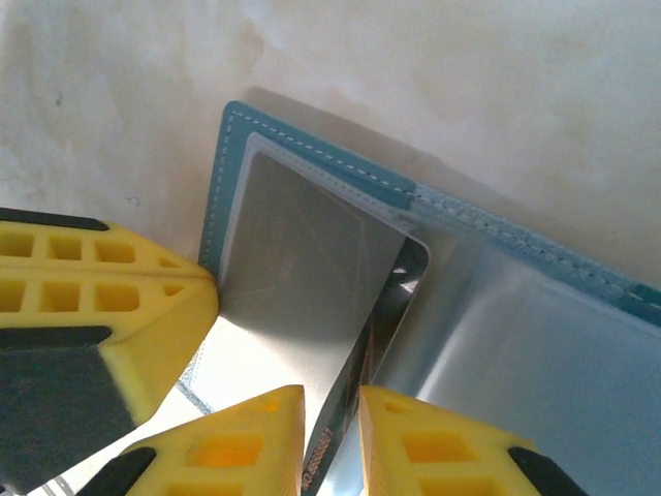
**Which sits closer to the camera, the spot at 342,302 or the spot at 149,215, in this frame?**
the spot at 342,302

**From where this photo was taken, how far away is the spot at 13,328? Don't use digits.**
three inches

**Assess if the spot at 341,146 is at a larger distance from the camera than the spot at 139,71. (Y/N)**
N

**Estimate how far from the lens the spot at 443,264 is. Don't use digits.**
three inches

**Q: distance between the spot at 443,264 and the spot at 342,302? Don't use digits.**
one inch

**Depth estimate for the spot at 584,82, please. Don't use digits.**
three inches

